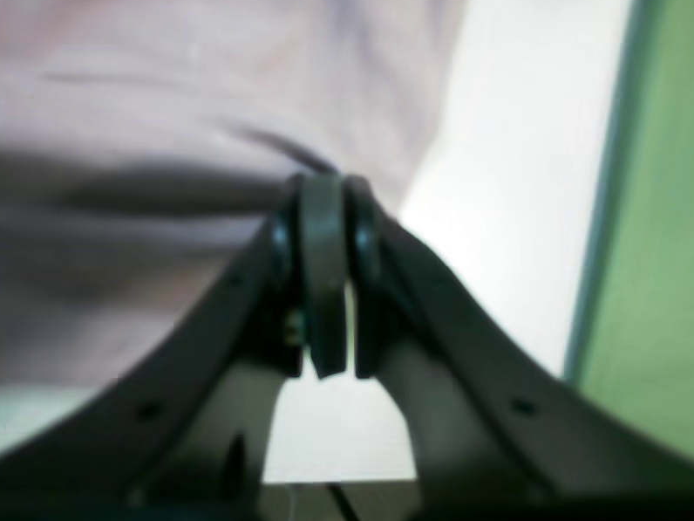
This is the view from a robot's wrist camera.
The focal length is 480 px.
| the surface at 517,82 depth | 8.2 inches |
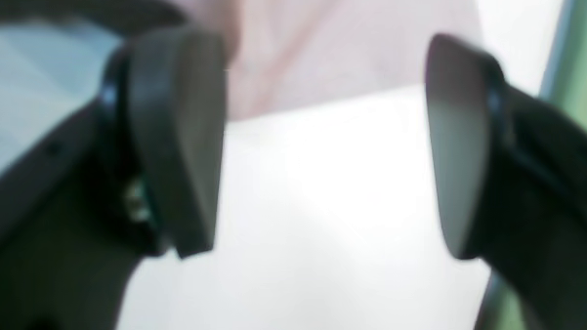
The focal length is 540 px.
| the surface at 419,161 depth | 8.4 inches |
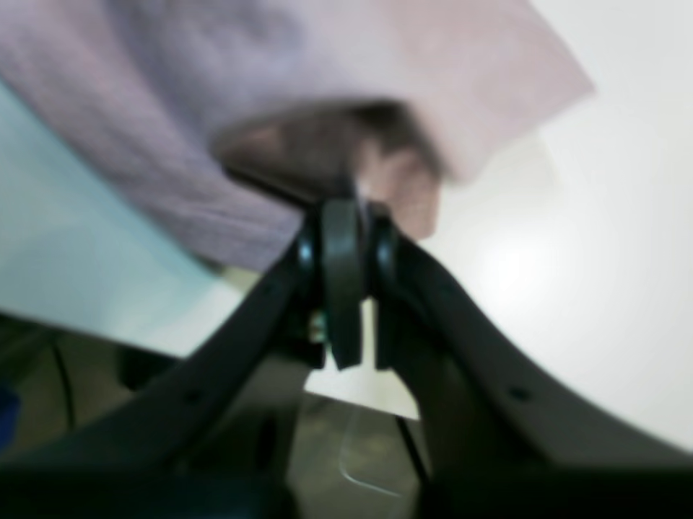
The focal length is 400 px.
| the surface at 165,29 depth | 4.7 inches |
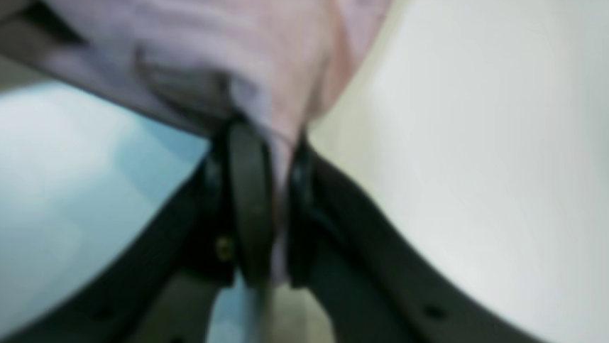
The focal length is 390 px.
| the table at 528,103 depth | 5.3 inches |
